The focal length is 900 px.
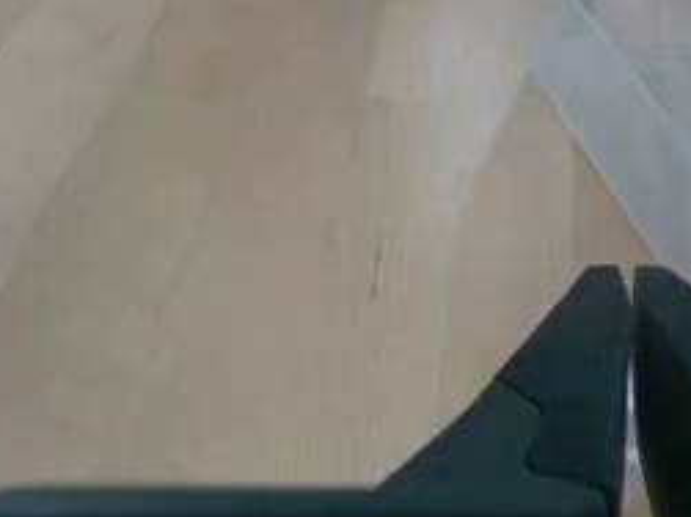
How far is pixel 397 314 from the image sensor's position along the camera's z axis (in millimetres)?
313

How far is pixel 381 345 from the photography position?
305 mm

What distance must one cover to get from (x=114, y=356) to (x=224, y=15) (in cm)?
17.9

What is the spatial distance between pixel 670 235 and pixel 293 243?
5.68 inches

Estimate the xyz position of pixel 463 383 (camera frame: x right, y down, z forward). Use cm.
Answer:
(4.0, 4.1, 29.8)

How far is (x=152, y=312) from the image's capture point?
11.97 inches

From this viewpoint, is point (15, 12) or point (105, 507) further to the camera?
point (15, 12)

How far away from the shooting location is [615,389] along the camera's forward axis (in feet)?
0.24

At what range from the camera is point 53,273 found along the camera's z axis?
31.0 cm

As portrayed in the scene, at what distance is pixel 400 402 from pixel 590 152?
0.15 m

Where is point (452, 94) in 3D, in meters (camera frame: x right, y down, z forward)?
(0.048, -0.072, 0.392)

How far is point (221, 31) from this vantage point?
39.8 cm

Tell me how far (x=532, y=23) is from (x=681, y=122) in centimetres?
9.2

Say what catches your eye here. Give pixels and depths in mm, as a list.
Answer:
- basket (653,127): 325 mm

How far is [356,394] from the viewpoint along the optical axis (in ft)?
0.96

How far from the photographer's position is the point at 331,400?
28.9 centimetres
